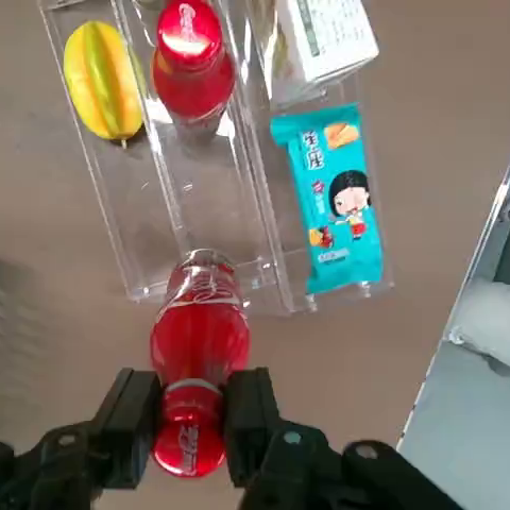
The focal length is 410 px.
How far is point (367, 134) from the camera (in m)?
0.443
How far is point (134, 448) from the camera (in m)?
0.103
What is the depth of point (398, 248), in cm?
46.9
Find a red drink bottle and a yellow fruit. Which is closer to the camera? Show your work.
Red drink bottle: pixel (192, 436), depth ≈ 11.8 cm
Yellow fruit: pixel (98, 69), depth ≈ 35.8 cm
Comparison: 11.8 < 35.8
Answer: red drink bottle
